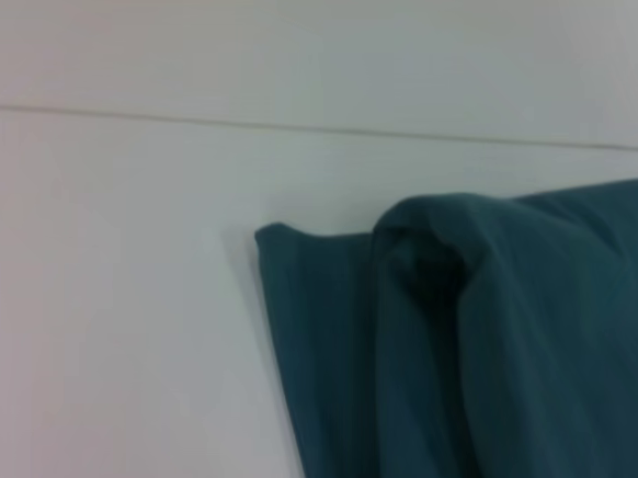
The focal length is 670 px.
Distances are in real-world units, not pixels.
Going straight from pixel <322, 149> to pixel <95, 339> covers 0.139 m.
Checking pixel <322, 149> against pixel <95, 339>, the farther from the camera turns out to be pixel <322, 149>.
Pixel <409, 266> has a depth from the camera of 0.271 m.
